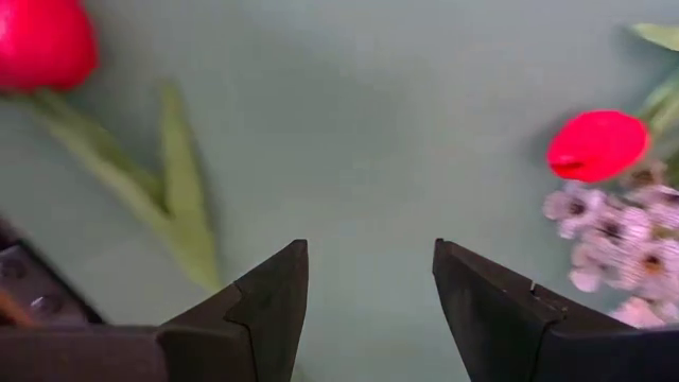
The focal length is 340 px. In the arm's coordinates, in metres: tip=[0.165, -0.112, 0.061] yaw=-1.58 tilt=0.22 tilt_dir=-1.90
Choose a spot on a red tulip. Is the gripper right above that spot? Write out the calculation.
Red tulip: at (599, 144)
Spot straight below the gripper: (336, 179)
Error right in the image ≈ 0.117 m
Error up in the image ≈ 0.019 m
Image right, in the arm's axes = (cos(yaw), sin(yaw)) = (cos(-1.58), sin(-1.58)) = (-0.009, -1.000)
Image up, in the arm's axes = (-sin(yaw), cos(yaw)) = (1.000, -0.009)
Move = error right × image right + error up × image up = 0.117 × (-0.009, -1.000) + 0.019 × (1.000, -0.009) = (0.018, -0.117) m
New position = tip + move = (0.165, -0.112) + (0.018, -0.117) = (0.183, -0.229) m
Length of the move = √(0.018² + (-0.117)²) = 0.118 m
Lined up (within 0.02 m)? 0.118 ≥ 0.02, so no
